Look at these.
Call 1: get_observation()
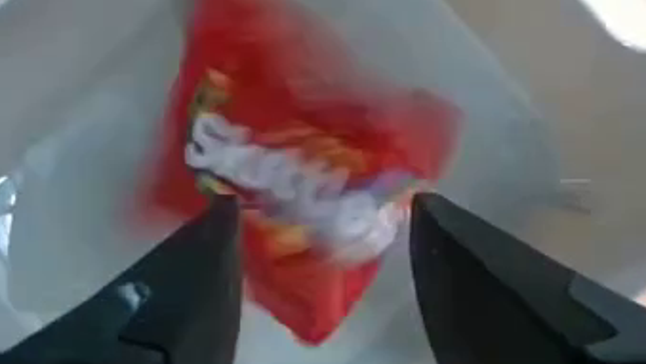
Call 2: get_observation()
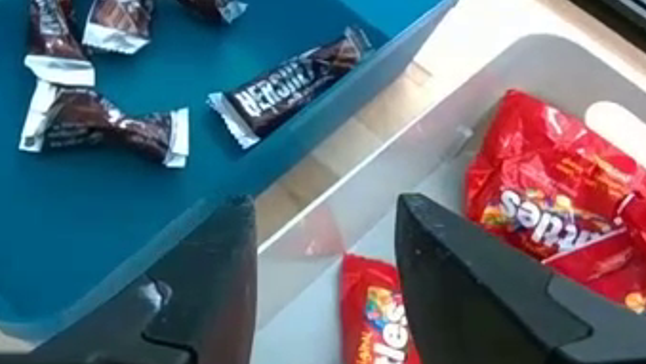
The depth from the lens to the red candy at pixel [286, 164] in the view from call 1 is 154 mm.
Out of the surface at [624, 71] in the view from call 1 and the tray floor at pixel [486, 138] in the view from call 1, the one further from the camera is the tray floor at pixel [486, 138] in the view from call 1.
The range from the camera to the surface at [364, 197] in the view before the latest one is 158 mm.
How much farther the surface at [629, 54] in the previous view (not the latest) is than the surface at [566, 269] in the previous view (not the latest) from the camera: 72 mm.
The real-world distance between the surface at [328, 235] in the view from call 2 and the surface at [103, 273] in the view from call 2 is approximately 92 mm.
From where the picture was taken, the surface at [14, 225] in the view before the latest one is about 170 mm away.
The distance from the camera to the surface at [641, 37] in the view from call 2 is 386 mm.
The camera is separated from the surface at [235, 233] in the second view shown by 87 mm.
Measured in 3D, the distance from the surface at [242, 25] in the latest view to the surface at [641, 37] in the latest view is 245 mm.
